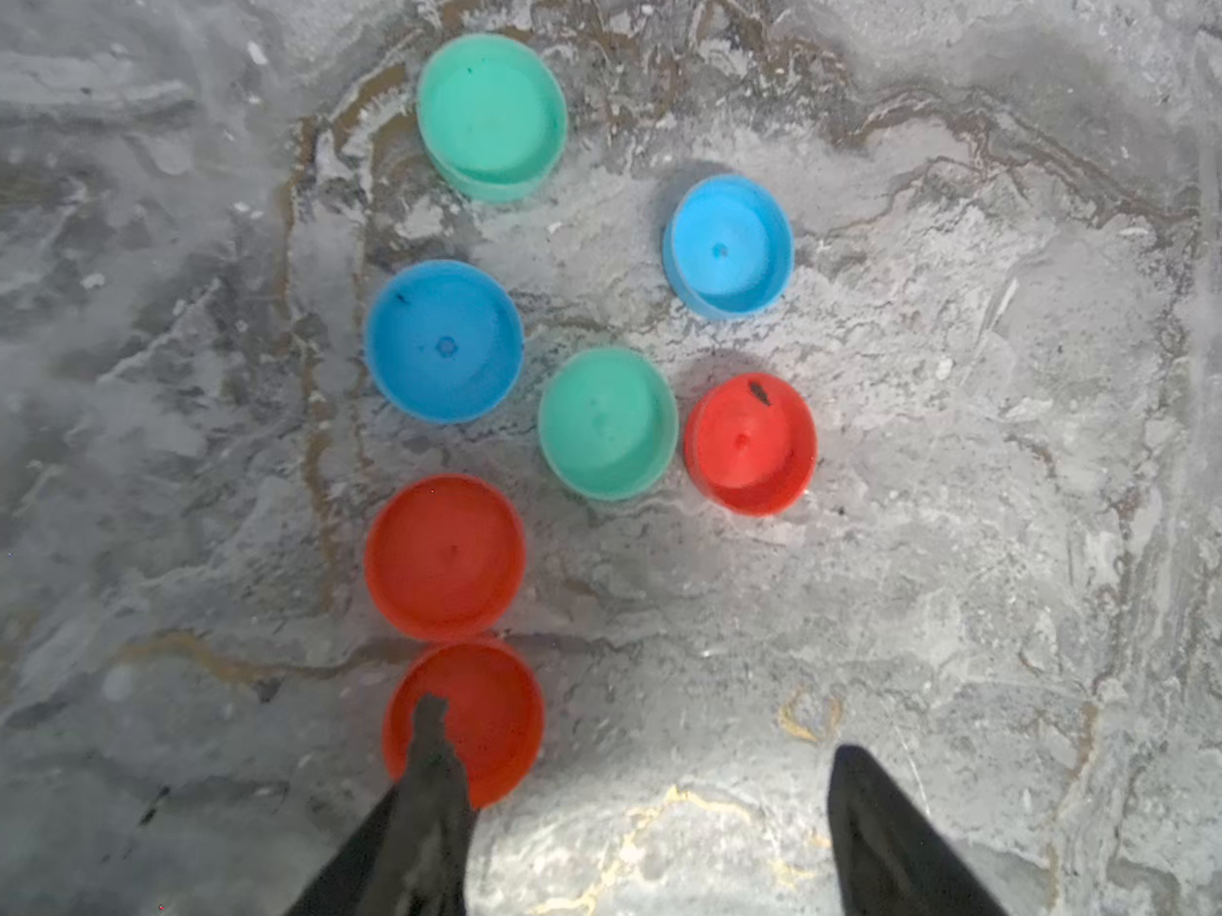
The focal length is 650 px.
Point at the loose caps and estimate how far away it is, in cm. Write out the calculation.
Position in the image: (606, 420)
Edges: (537, 425), (678, 425)
Apparent span = 678 - 537 = 141 px
True span: about 2.7 cm
Depth = focal length * true span / apparent span = 650 * 2.7 / 141 = 12.4 cm
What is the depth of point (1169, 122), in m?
0.177
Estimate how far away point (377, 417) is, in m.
0.115
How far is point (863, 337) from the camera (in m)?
0.145
